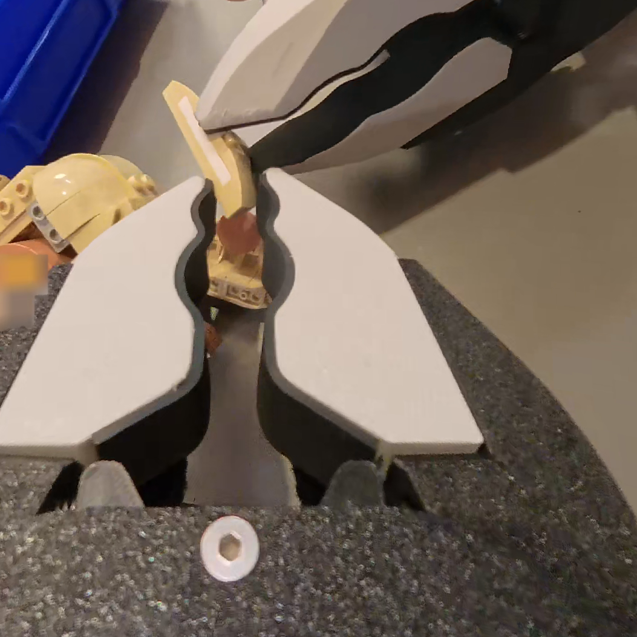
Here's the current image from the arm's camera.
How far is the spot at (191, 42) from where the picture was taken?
21.2 cm

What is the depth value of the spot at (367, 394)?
7.6 cm

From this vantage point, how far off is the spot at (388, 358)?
8.1 cm

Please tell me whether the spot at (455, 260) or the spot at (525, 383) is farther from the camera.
the spot at (455, 260)

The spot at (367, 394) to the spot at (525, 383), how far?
2.3 cm

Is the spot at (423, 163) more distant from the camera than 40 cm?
no

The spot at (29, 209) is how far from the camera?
12.0 cm

